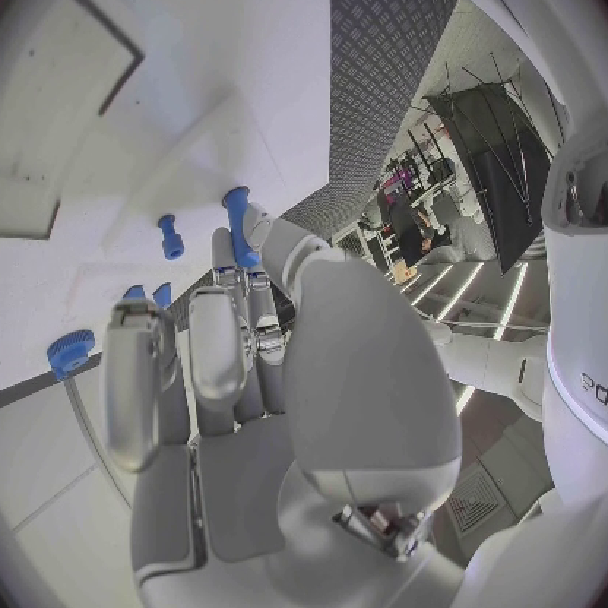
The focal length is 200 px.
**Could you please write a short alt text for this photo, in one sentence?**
A grey robotic hand reaches towards small blue parts on a white surface in an indoor workspace.

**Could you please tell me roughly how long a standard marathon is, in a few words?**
About 42 kilometres.

**distance from camera to point (414, 203) in meters? Number only.**
2.36

**Need depth of the blue peg at pixel (236, 225) from the camera. (Unit: meters) Number only.**
0.12

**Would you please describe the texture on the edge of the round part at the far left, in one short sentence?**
Its edge is ridged, with many fine grooves.

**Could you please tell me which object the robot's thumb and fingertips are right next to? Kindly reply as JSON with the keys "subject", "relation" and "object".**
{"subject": "robot's thumb and fingertips", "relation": "next to", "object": "blue peg-like part"}

